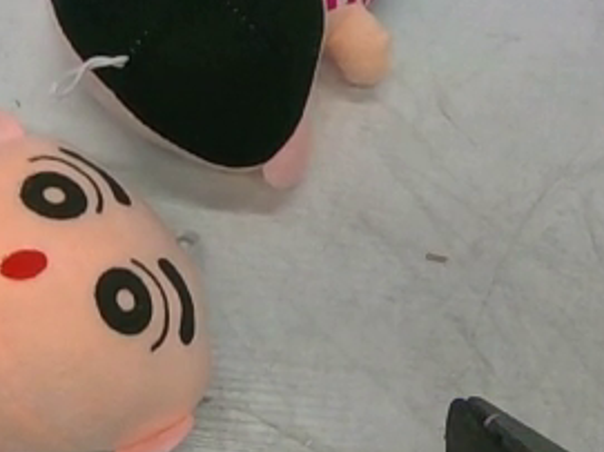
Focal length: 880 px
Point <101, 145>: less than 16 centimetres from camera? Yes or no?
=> No.
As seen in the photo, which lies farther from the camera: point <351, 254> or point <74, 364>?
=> Point <351, 254>.
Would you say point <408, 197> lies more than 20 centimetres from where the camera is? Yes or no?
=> Yes.
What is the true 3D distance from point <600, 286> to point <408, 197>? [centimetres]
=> 9.7 centimetres.
